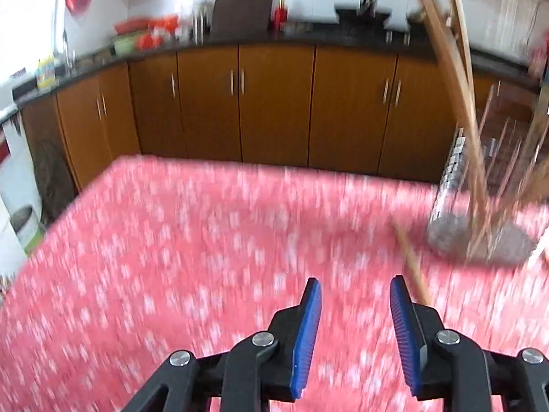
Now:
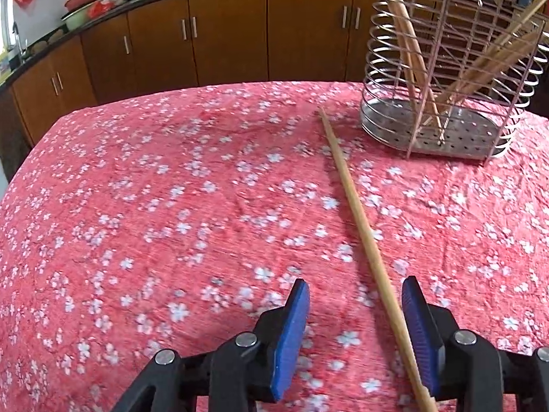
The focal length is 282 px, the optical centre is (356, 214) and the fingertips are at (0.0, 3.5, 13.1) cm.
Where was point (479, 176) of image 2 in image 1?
[515, 278]
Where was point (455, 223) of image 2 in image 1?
[497, 319]
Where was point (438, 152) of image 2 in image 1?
[486, 259]
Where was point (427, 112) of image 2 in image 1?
[483, 229]
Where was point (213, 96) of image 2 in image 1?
[293, 186]
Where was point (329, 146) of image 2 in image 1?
[405, 253]
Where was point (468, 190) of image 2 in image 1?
[507, 291]
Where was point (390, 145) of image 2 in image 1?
[452, 254]
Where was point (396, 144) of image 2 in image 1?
[456, 254]
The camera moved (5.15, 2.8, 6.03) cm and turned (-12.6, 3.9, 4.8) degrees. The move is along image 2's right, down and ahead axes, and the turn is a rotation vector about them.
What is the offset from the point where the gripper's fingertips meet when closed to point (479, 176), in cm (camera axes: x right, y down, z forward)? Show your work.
Same point in image 1: (515, 278)
Lens distortion: too large to triangulate
Estimated depth ≈ 21.7 cm
Right of the camera ≈ 10.1 cm
Down from the camera ≈ -3.1 cm
Offset = (right, down, depth) - fingertips = (10.1, -3.1, 21.7) - (0.0, 3.5, 13.1) = (10.1, -6.6, 8.6) cm
Between the fingers? no
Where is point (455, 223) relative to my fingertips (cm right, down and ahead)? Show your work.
Same point in image 1: (497, 319)
Lens distortion: too large to triangulate
Estimated depth ≈ 18.1 cm
Right of the camera ≈ 6.6 cm
Down from the camera ≈ 0.7 cm
Offset = (right, down, depth) - fingertips = (6.6, 0.7, 18.1) - (0.0, 3.5, 13.1) = (6.6, -2.8, 5.0) cm
Between the fingers? no
